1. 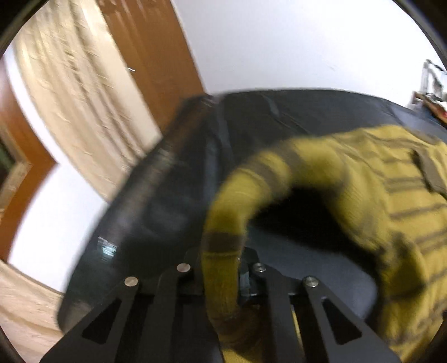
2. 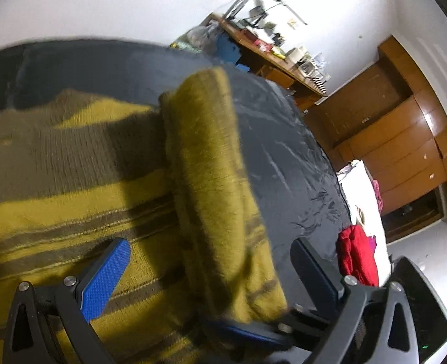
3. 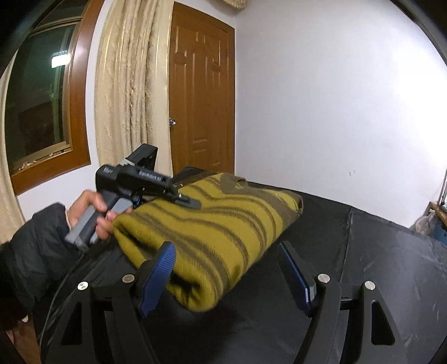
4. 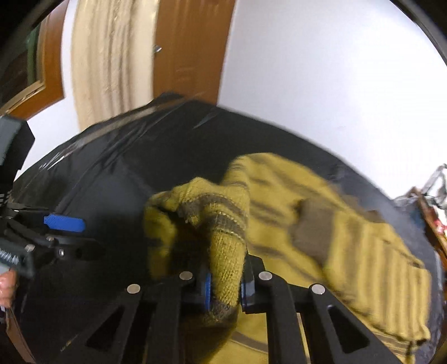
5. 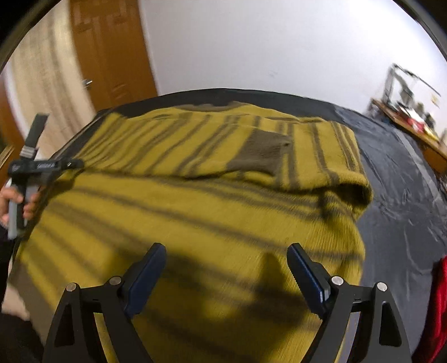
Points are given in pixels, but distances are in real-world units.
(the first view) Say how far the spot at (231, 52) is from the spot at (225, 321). 182.6cm.
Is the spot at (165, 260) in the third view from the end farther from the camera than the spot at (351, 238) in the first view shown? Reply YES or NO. NO.
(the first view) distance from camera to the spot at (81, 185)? 67.8cm.
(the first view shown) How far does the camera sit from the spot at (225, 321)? 7.1cm.
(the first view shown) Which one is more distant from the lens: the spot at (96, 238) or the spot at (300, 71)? The spot at (300, 71).
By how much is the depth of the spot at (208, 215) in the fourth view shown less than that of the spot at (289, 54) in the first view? 100.4cm.
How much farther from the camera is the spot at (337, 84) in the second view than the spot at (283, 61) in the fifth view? 168.1cm.
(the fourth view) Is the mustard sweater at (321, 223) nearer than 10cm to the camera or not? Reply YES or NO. NO.
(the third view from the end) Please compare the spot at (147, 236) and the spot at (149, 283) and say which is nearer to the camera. The spot at (149, 283).
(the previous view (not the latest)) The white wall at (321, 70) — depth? 103.4cm.
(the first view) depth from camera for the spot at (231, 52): 126.2cm.
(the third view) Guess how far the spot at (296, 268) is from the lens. 7.4cm.
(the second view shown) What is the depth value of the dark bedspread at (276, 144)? 33.6cm.
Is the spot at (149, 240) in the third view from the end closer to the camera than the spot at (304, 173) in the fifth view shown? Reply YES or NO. YES.
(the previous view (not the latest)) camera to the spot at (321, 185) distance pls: 23.7cm.
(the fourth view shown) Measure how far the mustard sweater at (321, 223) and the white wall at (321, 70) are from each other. 153.7cm.
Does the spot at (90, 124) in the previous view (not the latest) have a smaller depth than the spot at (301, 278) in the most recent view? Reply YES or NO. NO.
